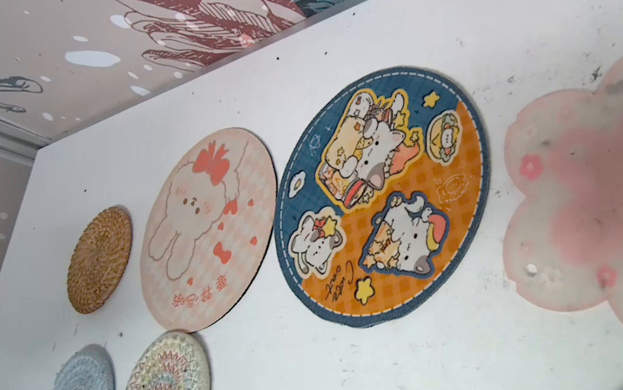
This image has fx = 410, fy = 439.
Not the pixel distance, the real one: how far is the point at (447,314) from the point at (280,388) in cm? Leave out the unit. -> 13.5
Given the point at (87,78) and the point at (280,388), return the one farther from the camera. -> point at (87,78)
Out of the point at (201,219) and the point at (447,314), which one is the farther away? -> point at (201,219)
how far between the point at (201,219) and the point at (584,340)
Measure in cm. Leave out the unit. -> 33.8
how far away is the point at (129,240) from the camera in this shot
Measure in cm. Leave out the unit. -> 49.0
